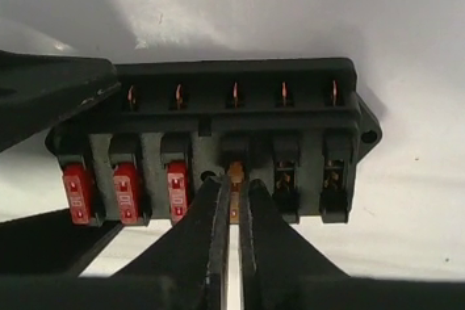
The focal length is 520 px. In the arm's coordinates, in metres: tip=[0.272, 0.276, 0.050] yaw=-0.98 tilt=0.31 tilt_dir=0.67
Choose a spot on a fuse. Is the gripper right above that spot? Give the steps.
Fuse: at (128, 181)
Going straight down, the gripper lands at: (226, 171)
Offset right in the picture ≈ -0.029 m
Offset up in the picture ≈ 0.000 m
Picture right, in the arm's axes = (cos(yaw), sin(yaw)) = (cos(-0.98), sin(-0.98)) = (0.557, -0.830)
Picture up, in the arm's axes = (-sin(yaw), cos(yaw)) = (0.830, 0.557)
Move = offset right × picture right + offset up × picture up = -0.029 × (0.557, -0.830) + 0.000 × (0.830, 0.557) = (-0.016, 0.024) m
Target = tip + move = (0.272, 0.276) + (-0.016, 0.024) = (0.256, 0.300) m
Length of the move = √((-0.016)² + 0.024²) = 0.029 m
Lined up (within 0.02 m)? 0.029 ≥ 0.02, so no
